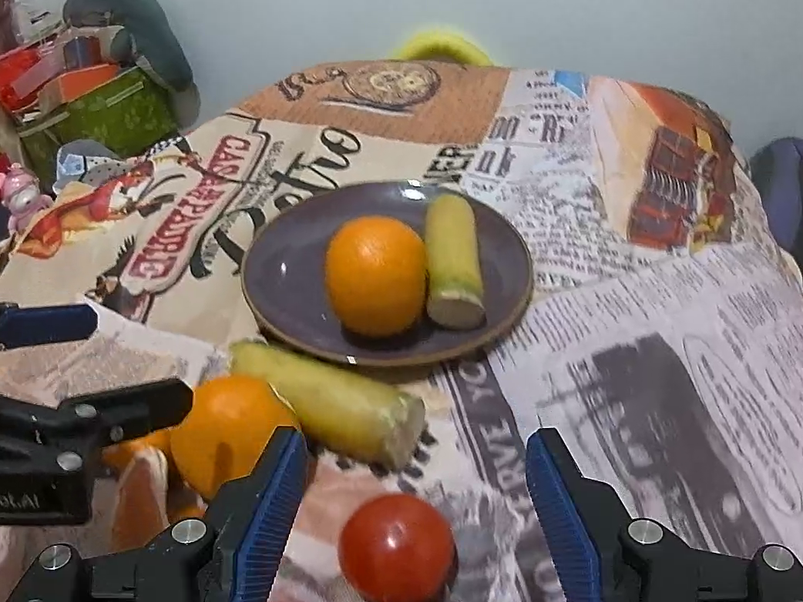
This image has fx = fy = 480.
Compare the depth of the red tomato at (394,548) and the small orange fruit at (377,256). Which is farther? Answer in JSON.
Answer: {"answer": "small orange fruit"}
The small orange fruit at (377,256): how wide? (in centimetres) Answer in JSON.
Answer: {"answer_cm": 5.4}
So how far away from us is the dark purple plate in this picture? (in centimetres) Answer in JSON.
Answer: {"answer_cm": 32.2}
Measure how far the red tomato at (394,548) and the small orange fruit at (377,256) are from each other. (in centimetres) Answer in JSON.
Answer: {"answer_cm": 14.3}
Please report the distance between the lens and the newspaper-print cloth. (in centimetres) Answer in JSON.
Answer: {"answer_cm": 26.4}
